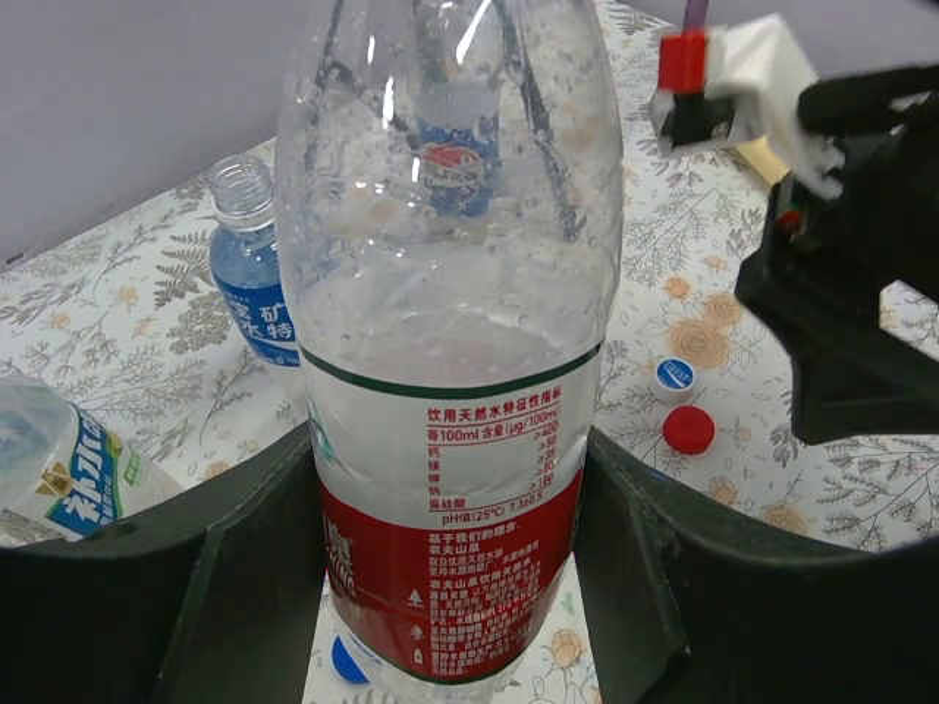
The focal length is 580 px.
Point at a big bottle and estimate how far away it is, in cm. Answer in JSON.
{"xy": [448, 169], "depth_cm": 7.0}
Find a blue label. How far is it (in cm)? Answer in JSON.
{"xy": [258, 308], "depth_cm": 28.2}
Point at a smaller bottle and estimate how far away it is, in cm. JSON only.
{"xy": [242, 255], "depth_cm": 27.1}
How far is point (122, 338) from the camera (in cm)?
47.0
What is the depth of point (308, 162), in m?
0.08
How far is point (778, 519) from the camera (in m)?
0.35
